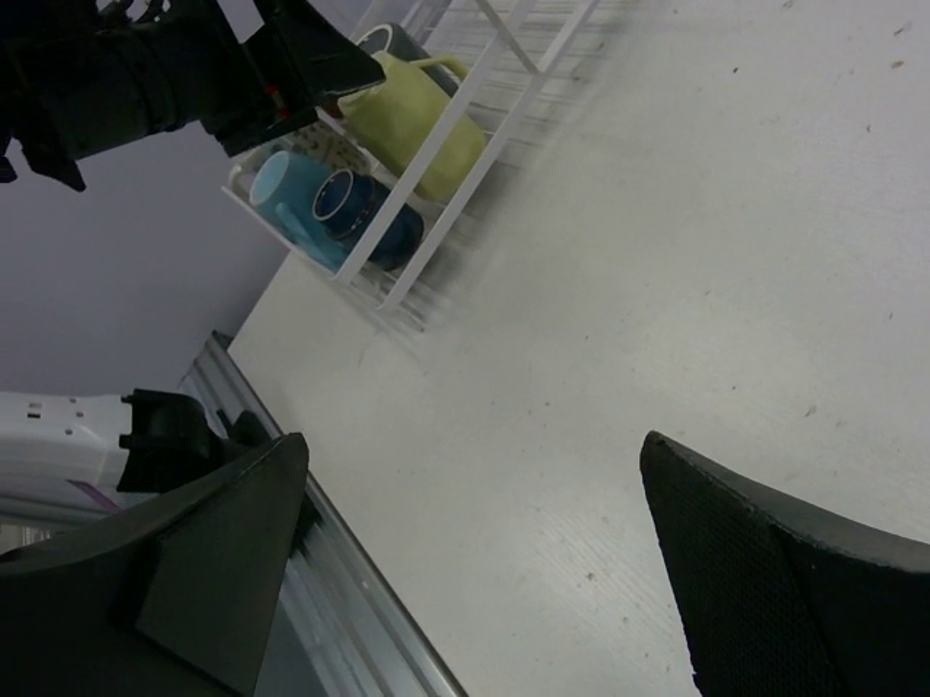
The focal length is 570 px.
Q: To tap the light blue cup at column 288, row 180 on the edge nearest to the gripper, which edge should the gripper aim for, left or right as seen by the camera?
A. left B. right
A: B.
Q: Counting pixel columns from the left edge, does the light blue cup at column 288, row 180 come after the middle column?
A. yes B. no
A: B.
